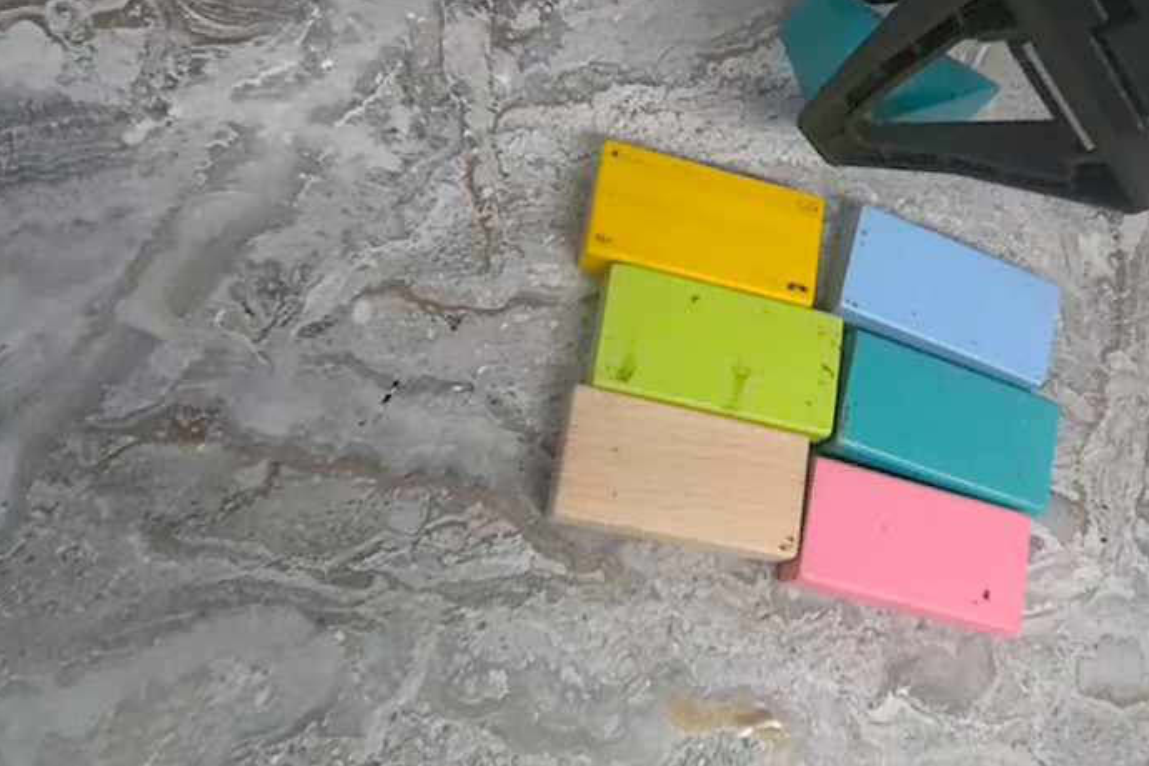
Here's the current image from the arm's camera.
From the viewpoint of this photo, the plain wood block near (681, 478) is 26 centimeters away.
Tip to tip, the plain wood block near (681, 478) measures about 6 centimeters.
